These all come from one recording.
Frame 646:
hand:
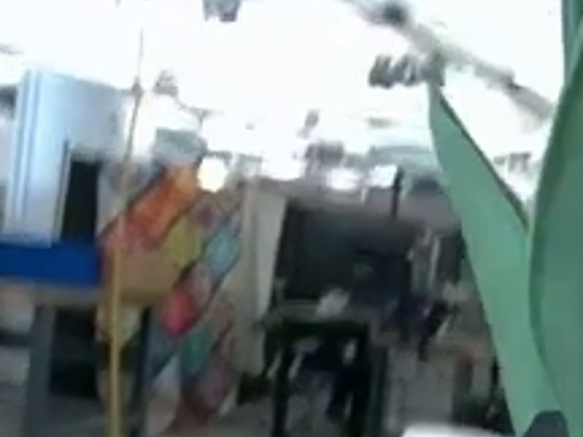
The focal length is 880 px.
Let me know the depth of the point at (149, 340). 4.42 m
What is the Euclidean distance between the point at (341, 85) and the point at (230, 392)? 2.20 m
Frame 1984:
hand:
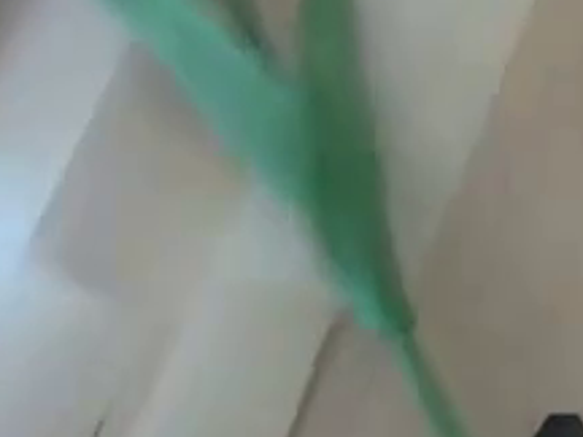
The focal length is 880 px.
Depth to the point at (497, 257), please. 0.16 m
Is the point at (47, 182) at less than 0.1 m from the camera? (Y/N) N
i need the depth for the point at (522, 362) 0.15 m
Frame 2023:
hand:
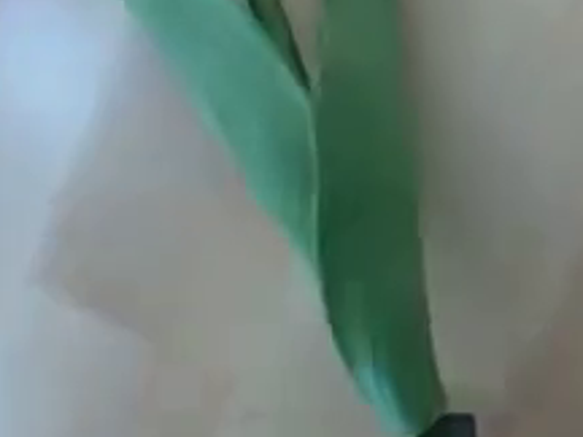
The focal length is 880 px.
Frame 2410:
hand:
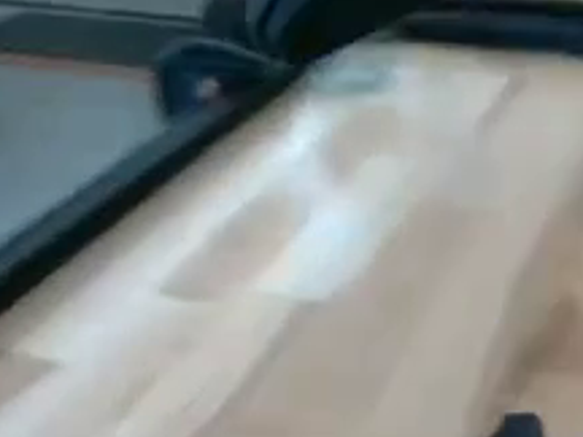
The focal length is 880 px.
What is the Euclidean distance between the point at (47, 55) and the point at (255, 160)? 2.95 m
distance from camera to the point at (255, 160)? 0.54 m
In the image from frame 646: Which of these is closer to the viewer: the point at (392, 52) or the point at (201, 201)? the point at (392, 52)
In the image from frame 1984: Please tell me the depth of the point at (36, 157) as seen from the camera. 0.21 m
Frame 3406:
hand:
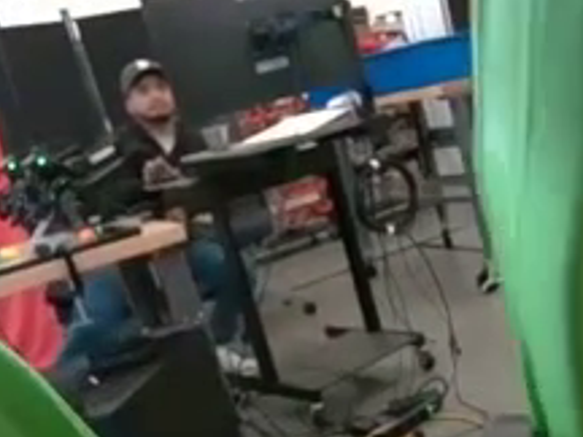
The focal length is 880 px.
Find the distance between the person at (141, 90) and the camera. 3.15 m
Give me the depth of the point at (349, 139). 3.12 m
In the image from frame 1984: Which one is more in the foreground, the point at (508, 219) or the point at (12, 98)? the point at (508, 219)
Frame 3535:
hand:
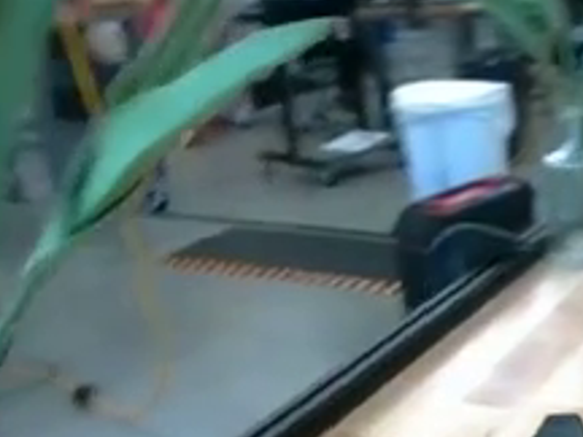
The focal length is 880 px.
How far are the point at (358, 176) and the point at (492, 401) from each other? 4.18 m
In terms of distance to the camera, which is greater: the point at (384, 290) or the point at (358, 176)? the point at (358, 176)
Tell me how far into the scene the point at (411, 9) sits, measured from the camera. 5.10 m
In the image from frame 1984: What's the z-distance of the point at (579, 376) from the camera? 0.15 m
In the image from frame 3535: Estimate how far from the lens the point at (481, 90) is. 3.24 m
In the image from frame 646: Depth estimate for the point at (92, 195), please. 5.55 m
